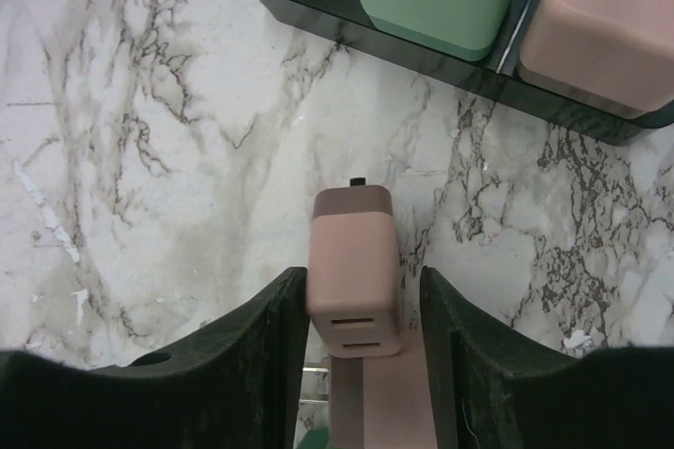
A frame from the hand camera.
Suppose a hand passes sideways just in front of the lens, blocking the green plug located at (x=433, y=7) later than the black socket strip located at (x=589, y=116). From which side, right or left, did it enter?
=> Right.
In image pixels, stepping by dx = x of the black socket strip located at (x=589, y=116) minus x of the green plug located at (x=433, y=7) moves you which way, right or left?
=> Right.
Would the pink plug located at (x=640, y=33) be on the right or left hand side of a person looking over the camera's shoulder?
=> Right.
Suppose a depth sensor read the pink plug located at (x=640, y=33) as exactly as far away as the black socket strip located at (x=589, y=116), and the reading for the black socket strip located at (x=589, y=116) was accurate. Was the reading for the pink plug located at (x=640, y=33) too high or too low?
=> Too high.
